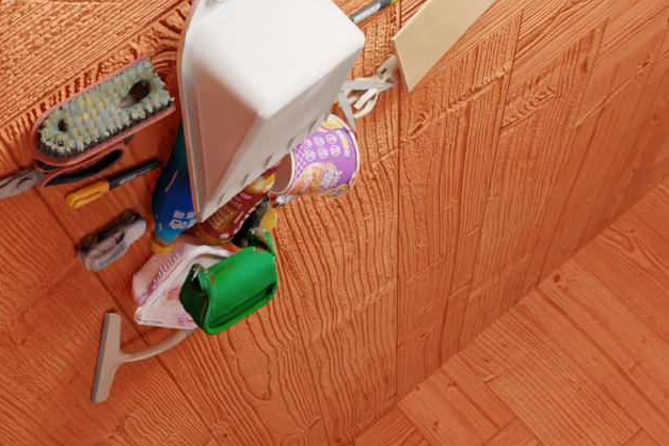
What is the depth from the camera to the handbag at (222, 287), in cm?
126.6
